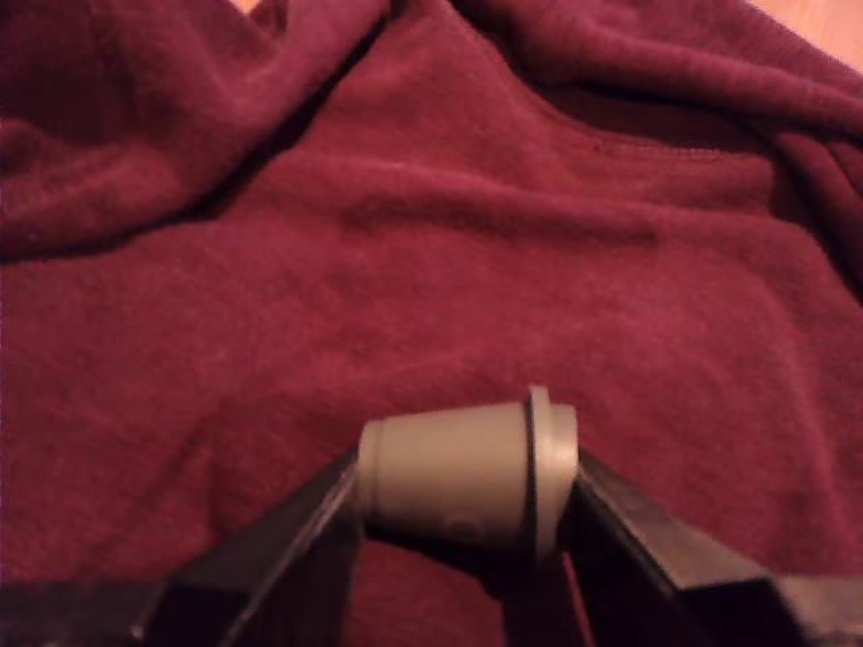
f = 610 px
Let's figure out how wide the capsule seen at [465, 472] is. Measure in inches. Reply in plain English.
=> The capsule seen at [465, 472] is roughly 1.0 inches across.
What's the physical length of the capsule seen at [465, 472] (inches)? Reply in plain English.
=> Measured end to end, the capsule seen at [465, 472] is approximately 1.6 inches.
